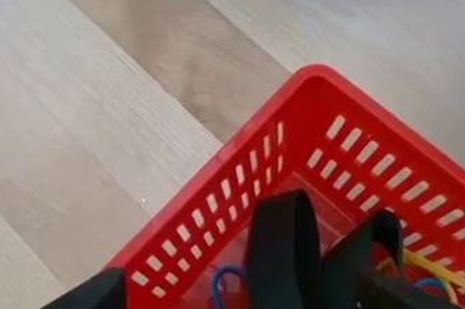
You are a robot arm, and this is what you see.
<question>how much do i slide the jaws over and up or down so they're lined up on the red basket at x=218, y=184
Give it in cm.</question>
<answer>Left: 0.5 centimetres / up: 1.2 centimetres.</answer>
